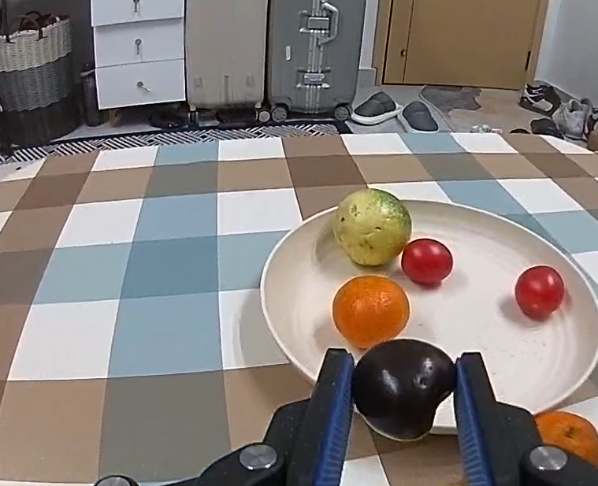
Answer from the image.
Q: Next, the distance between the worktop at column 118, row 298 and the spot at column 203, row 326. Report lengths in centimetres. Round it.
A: 6 centimetres
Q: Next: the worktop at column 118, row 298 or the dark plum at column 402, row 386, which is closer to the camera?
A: the dark plum
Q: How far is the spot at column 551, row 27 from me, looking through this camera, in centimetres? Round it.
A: 216 centimetres
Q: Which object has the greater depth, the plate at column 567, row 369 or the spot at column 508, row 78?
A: the spot at column 508, row 78
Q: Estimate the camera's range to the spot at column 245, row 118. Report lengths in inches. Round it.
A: 69 inches
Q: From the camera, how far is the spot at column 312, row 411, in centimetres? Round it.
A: 9 centimetres
